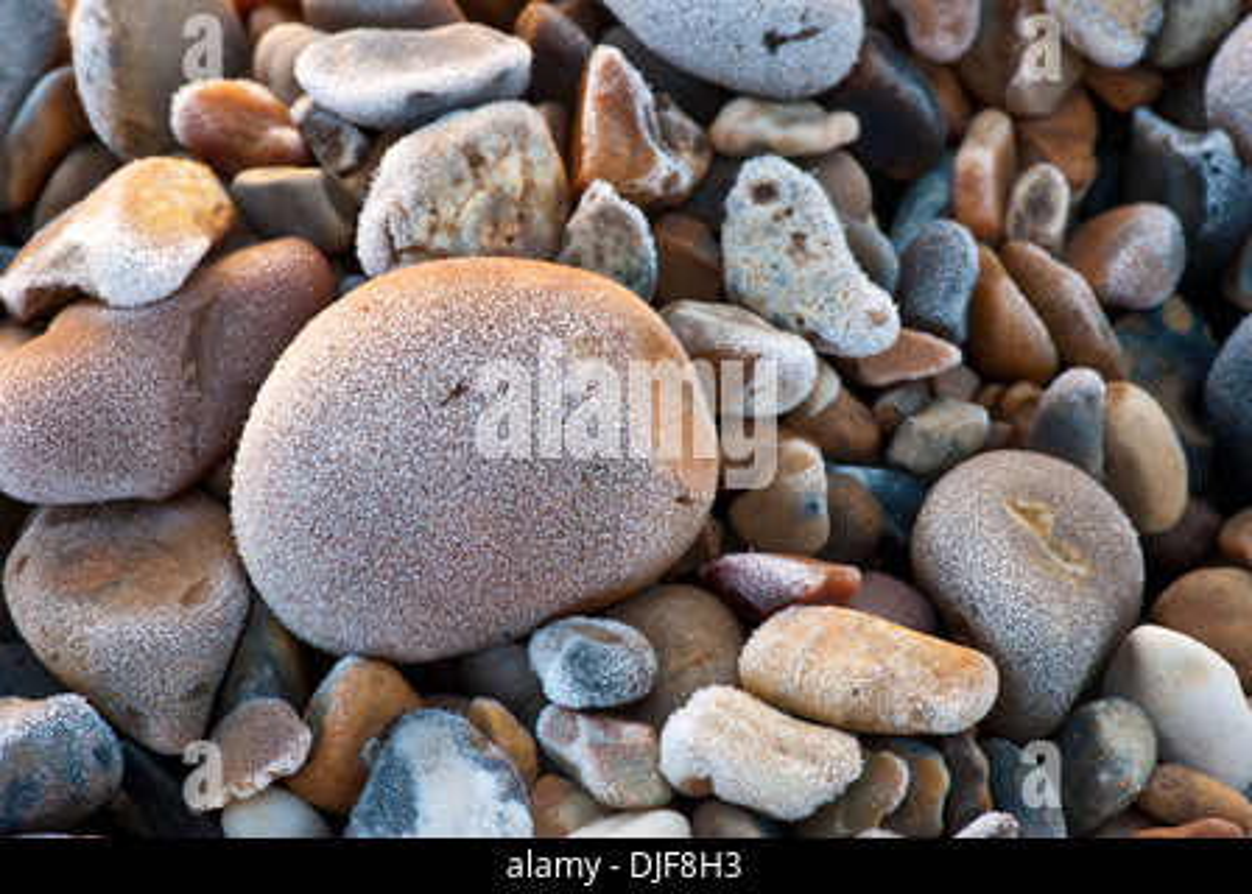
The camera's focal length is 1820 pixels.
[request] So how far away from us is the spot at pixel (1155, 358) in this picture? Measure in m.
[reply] 0.446 m.
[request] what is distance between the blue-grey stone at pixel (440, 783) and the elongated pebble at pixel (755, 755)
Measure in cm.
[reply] 5.9 cm.
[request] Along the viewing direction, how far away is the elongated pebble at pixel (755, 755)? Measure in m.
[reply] 0.338 m.
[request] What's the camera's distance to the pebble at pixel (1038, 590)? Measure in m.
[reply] 0.369 m.
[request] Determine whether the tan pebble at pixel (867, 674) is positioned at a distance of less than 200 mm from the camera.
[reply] No.
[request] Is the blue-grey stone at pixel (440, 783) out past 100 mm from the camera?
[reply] Yes.
